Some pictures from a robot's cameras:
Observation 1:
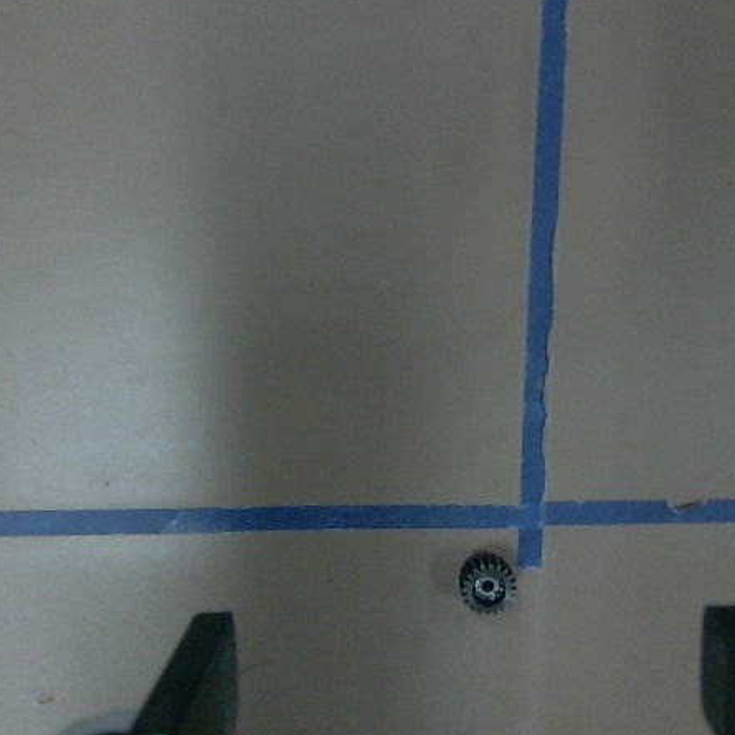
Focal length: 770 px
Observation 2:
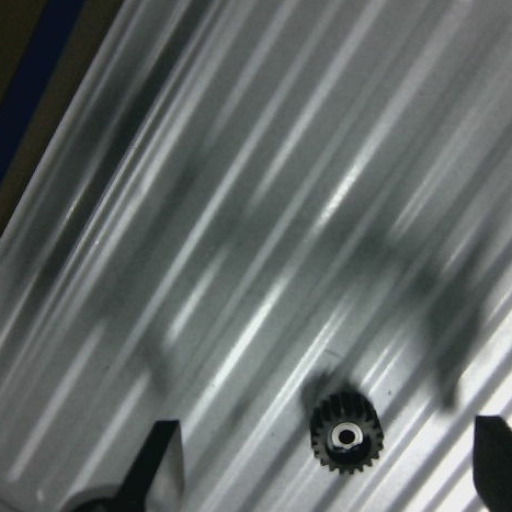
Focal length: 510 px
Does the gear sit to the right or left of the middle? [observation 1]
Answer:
right
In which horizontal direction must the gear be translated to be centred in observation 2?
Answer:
left
